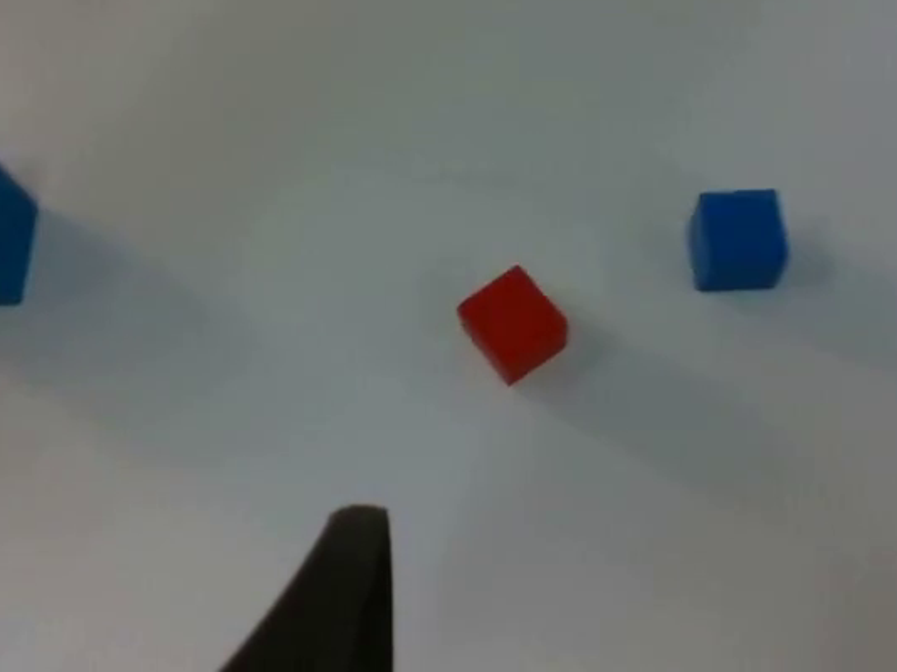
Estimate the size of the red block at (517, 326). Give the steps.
Real span ~ 3.7 cm
Edge pixels: (486, 286), (545, 361)
Span in pixels = sqrt((545 - 486)**2 + (361 - 286)**2) = 95 px
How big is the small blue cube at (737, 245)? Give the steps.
Real span ~ 3.8 cm
Edge pixels: (735, 190), (740, 289)
Span in pixels = sqrt((740 - 735)**2 + (289 - 190)**2) = 99 px
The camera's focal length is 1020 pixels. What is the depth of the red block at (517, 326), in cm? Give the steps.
Depth = focal length * real span / span in pixels = 1020 * 3.7 / 95 = 39.7 cm
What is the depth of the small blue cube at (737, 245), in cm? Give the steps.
Depth = focal length * real span / span in pixels = 1020 * 3.8 / 99 = 39.2 cm
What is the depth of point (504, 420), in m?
0.38
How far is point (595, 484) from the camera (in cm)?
37.1
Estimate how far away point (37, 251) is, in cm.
42.9
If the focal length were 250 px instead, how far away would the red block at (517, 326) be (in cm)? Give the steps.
Depth = focal length * real span / span in pixels = 250 * 3.7 / 95 = 9.7 cm
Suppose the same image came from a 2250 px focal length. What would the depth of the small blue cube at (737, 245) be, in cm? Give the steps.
Depth = focal length * real span / span in pixels = 2250 * 3.8 / 99 = 86.4 cm
